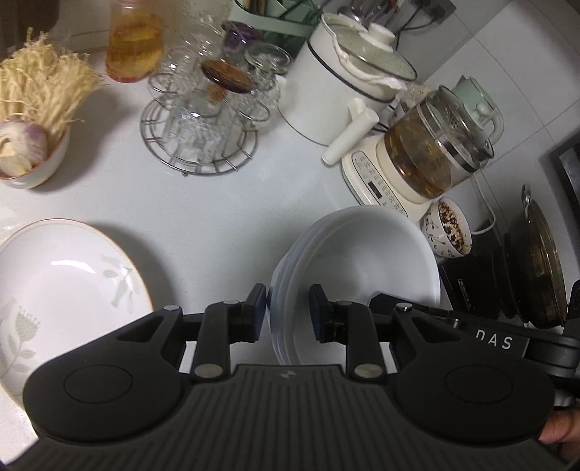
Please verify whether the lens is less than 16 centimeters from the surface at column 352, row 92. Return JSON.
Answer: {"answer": false}
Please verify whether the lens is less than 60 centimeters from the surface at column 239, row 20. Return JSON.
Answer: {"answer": true}
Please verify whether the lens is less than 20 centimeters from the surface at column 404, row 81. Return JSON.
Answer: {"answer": false}
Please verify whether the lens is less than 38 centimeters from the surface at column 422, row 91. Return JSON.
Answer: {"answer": false}
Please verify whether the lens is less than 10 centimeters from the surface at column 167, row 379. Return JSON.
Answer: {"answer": true}
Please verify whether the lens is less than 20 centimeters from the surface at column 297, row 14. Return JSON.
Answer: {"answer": false}
